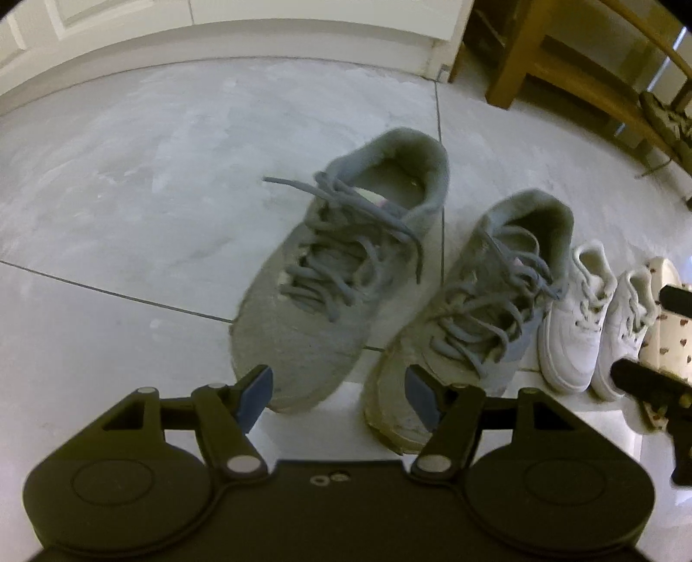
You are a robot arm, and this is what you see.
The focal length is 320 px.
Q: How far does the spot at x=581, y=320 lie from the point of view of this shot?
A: 23.0 centimetres from the camera.
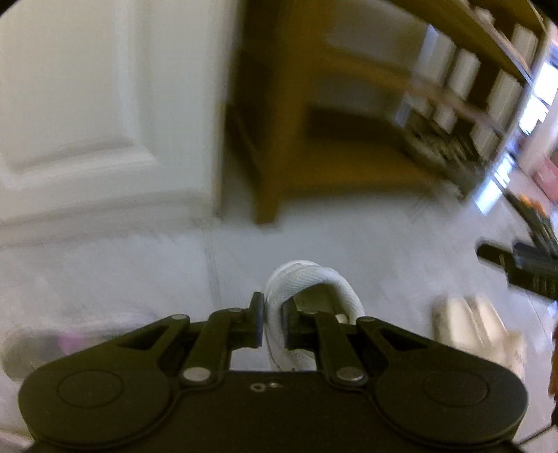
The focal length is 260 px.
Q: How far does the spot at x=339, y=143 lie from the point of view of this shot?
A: 48.7 centimetres from the camera.
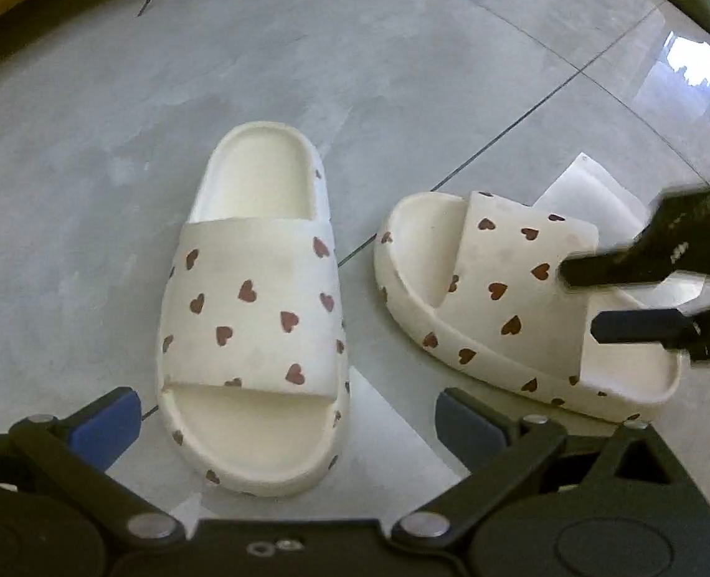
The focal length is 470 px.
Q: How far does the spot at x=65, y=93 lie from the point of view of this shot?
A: 36.4 centimetres from the camera.
